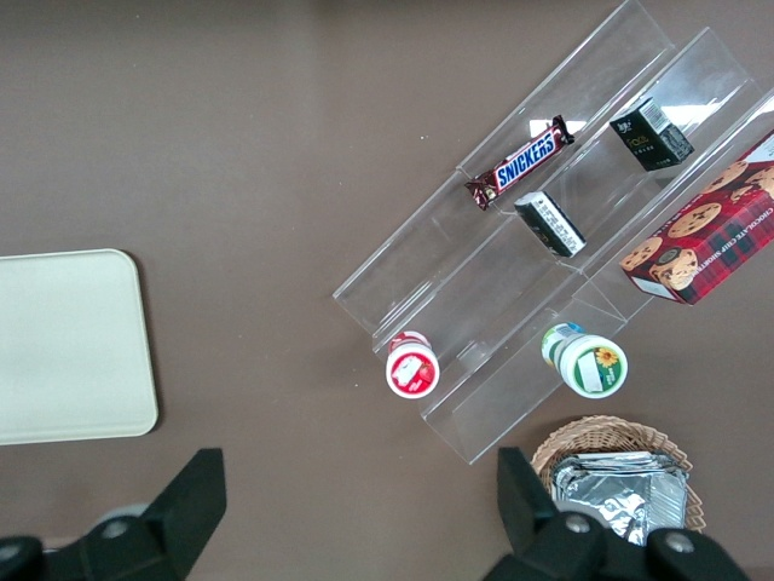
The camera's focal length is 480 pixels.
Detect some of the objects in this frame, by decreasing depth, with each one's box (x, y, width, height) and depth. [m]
1. clear plastic organizer: [334, 1, 427, 461]; 0.632 m
2. round wicker basket: [532, 415, 174, 118]; 0.628 m
3. candy bar: [466, 116, 108, 93]; 0.535 m
4. small black box: [610, 98, 84, 73]; 0.460 m
5. small black box: [515, 191, 70, 67]; 0.445 m
6. white red-lid container: [386, 330, 54, 69]; 0.433 m
7. white green-lid container: [542, 323, 87, 75]; 0.382 m

